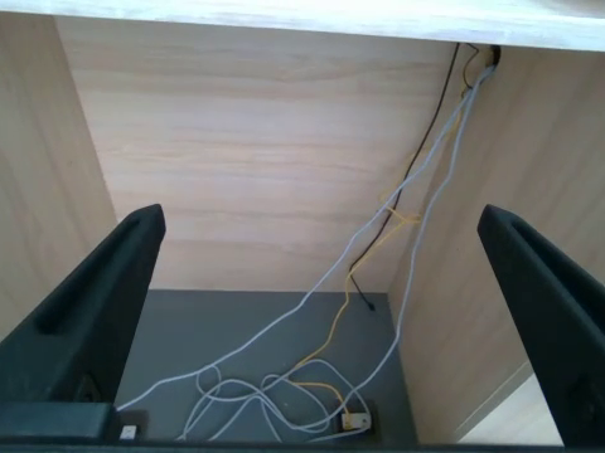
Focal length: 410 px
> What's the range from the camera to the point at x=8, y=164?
Roughly 23.1 in
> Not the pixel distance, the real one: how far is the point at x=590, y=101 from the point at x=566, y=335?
Roughly 22.0 in
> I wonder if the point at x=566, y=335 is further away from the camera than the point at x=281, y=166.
No
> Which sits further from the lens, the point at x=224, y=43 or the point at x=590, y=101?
The point at x=224, y=43
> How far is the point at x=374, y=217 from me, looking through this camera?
Roughly 40.3 in
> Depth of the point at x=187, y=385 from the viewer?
Roughly 40.2 in
